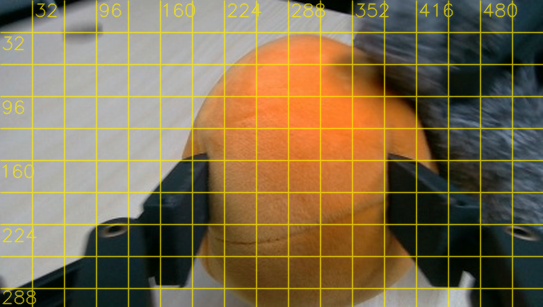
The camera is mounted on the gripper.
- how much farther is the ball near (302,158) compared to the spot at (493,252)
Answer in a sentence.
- The range offset of the ball near (302,158) beyond the spot at (493,252) is 2.1 cm.
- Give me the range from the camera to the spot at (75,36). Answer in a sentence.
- From where the picture was taken, the spot at (75,36) is about 36.2 cm away.
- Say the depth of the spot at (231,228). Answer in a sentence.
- The spot at (231,228) has a depth from the camera of 8.2 cm.
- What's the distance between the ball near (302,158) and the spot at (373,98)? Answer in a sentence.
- The 3D distance between the ball near (302,158) and the spot at (373,98) comes to 3.2 cm.
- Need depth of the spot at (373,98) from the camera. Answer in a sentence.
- The distance from the camera to the spot at (373,98) is 8.9 cm.
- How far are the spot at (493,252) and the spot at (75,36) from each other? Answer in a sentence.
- The straight-line distance between the spot at (493,252) and the spot at (75,36) is 46.5 cm.
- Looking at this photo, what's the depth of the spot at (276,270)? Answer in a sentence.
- The image puts the spot at (276,270) at a depth of 8.0 cm.
